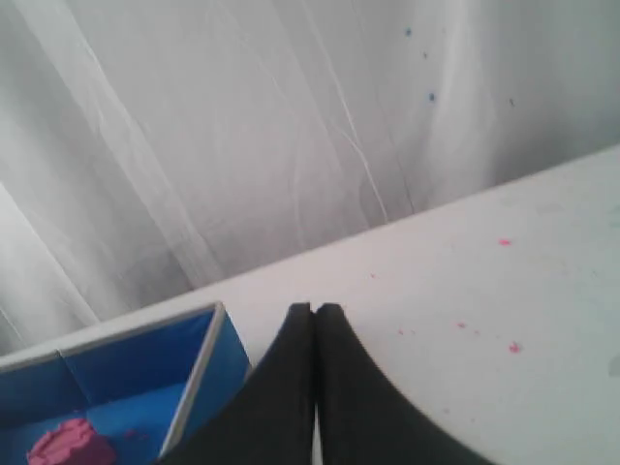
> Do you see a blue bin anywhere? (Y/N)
Y
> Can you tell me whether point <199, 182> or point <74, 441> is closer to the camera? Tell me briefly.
Comparing point <199, 182> with point <74, 441>, the nearer to the camera is point <74, 441>.
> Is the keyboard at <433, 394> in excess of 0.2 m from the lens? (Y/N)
No keyboard in view, so I can't say.
